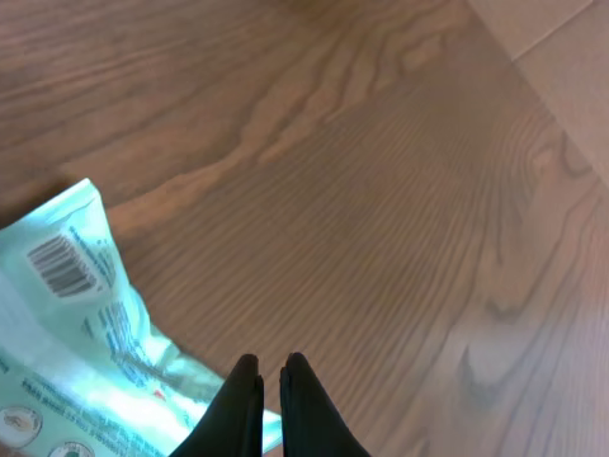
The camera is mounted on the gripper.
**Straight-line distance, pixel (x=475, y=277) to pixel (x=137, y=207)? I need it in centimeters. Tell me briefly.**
Taking depth into account, pixel (x=475, y=277) and pixel (x=137, y=207) are 25.3 cm apart.

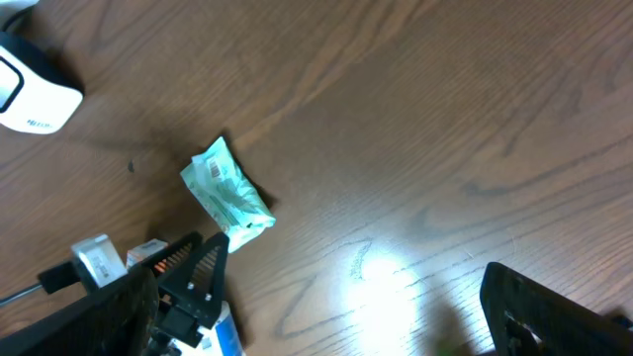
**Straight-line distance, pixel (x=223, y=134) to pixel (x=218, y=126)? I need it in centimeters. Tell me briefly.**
Taking depth into account, pixel (x=223, y=134) and pixel (x=218, y=126) are 1.3 cm apart.

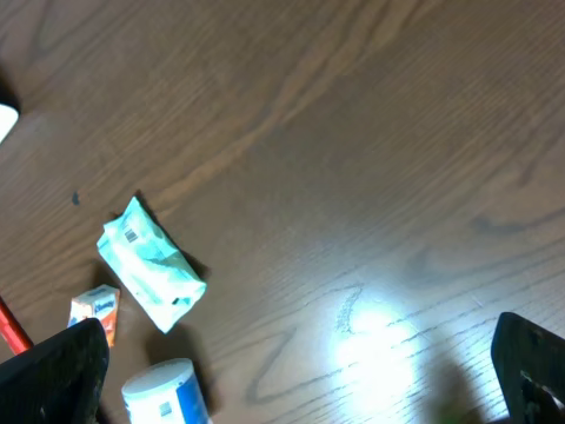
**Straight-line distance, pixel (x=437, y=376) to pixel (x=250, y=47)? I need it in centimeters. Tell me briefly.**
Taking depth into account, pixel (x=437, y=376) and pixel (x=250, y=47) are 37.9 cm apart.

